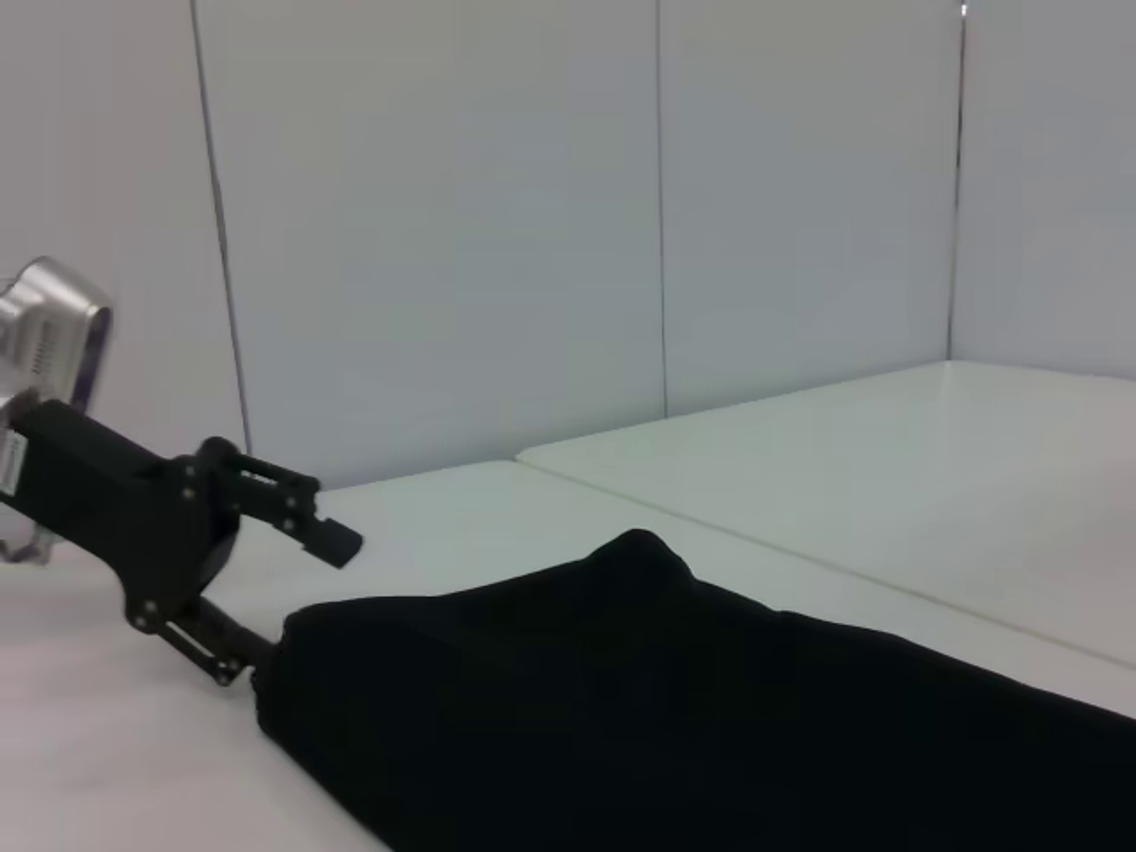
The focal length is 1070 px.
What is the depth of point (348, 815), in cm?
38.1
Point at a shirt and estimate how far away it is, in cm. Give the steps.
Position in the image: (712, 712)
Opposite edges: (254, 690), (1037, 690)
Size in pixels = 1037 - 254 = 783 px
True size ≈ 32.3 cm
Distance from the camera = focal length * true size / size in pixels = 1070 * 32.3 / 783 = 44.1 cm
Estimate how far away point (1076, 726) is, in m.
0.403
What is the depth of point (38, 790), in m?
0.405
